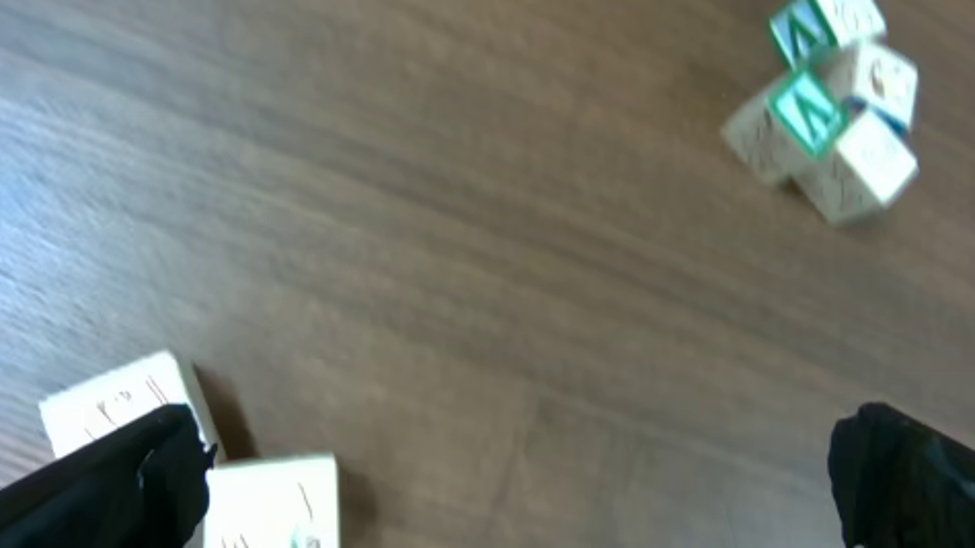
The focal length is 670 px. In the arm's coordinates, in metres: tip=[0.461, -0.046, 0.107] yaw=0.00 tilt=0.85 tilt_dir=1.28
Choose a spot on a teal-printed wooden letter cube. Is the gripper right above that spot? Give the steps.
Teal-printed wooden letter cube: pixel (830, 17)
Where the gripper would land: (404, 441)
Gap right in the image ≈ 0.154 m
Gap up in the image ≈ 0.161 m
Image right, in the arm's axes = (cos(yaw), sin(yaw)) = (cos(0.00), sin(0.00)) = (1.000, 0.000)
Image up, in the arm's axes = (-sin(yaw), cos(yaw)) = (0.000, 1.000)
Move = gap right * image right + gap up * image up = 0.154 * (1.000, 0.000) + 0.161 * (0.000, 1.000) = (0.154, 0.161) m
New position = tip + move = (0.461, -0.046) + (0.154, 0.161) = (0.615, 0.115) m
Distance to move = sqrt(0.154^2 + 0.161^2) = 0.223 m
Lined up (within 0.02 m)? 0.223 >= 0.02, so no
